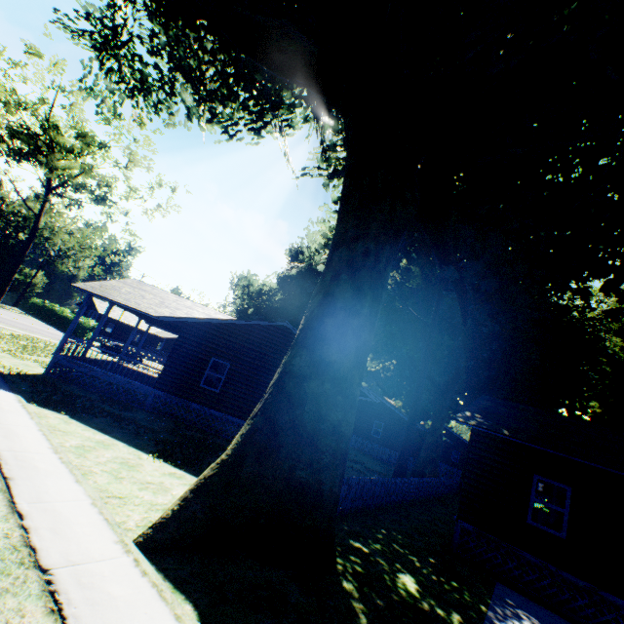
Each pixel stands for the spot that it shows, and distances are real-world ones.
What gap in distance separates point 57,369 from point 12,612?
15.9m

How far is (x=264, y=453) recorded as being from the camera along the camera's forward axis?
6.84m

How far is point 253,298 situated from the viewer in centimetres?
3206

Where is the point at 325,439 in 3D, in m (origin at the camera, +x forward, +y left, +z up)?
(7.37, -0.31, -3.01)

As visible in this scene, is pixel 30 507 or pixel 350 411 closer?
pixel 30 507

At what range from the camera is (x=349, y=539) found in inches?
354

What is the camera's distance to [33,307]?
200 ft

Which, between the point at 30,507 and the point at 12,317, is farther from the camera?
the point at 12,317

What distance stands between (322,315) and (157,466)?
658cm

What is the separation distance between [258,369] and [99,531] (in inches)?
465

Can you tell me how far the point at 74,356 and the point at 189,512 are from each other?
50.5ft

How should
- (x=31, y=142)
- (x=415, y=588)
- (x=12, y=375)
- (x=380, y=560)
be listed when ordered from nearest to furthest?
(x=415, y=588) < (x=380, y=560) < (x=12, y=375) < (x=31, y=142)

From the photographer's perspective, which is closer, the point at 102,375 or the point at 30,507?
the point at 30,507

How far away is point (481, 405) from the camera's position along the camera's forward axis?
1472 centimetres

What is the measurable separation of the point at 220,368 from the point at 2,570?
893 inches

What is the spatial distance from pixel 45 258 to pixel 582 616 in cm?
8456

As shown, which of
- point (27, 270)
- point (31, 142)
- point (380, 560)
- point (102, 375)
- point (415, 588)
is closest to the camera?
point (415, 588)

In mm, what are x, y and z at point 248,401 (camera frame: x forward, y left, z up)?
(16562, 3390, -4736)

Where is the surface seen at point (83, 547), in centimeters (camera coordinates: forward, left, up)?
(473, 347, -357)

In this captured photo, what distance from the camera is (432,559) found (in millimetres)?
9914

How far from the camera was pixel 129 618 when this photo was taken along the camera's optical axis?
12.6ft

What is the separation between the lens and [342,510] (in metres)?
10.7

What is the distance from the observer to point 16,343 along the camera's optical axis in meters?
20.8
